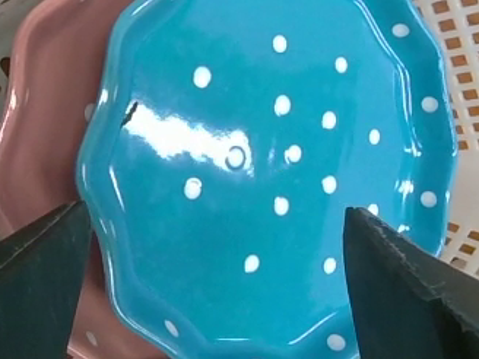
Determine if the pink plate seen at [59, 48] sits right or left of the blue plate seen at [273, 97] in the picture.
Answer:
left
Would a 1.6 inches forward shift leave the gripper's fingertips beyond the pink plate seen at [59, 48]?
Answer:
no
